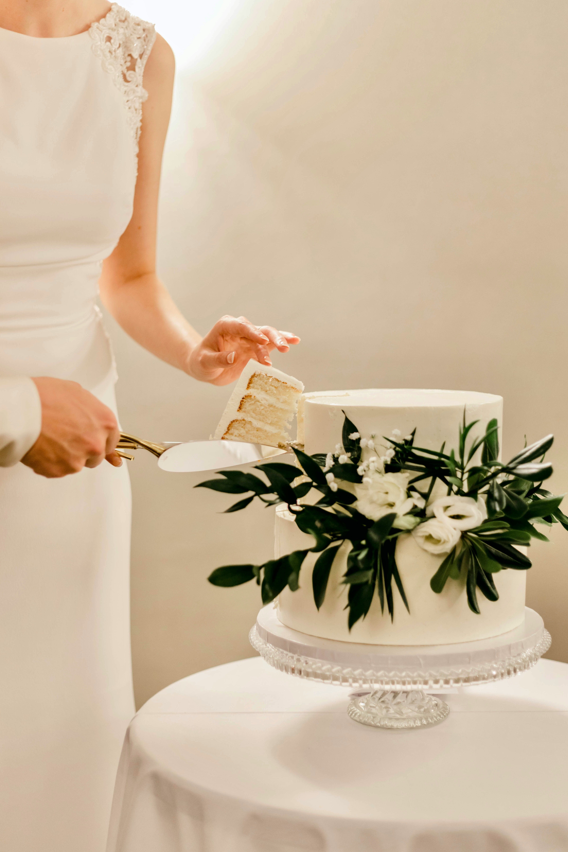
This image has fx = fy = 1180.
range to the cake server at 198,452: 121.5 centimetres
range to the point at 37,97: 124.0 centimetres
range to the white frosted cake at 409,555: 109.5 centimetres
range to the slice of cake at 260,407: 127.7 centimetres
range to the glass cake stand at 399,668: 107.9 centimetres
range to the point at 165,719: 122.2 centimetres
